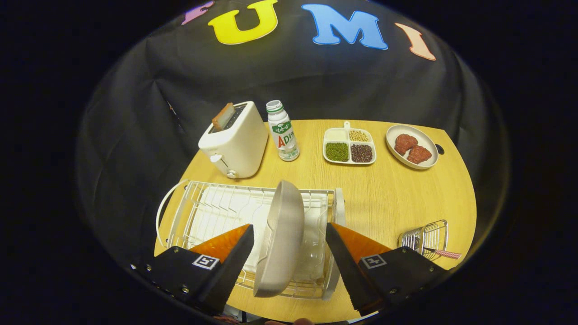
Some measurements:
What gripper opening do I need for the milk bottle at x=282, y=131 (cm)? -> 5.4 centimetres
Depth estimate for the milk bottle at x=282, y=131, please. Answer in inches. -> 13.2 inches
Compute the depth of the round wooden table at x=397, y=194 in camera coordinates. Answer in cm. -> 29.6 centimetres
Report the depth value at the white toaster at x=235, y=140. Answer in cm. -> 31.3 centimetres
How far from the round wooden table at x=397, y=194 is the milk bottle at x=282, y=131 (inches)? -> 13.2 inches
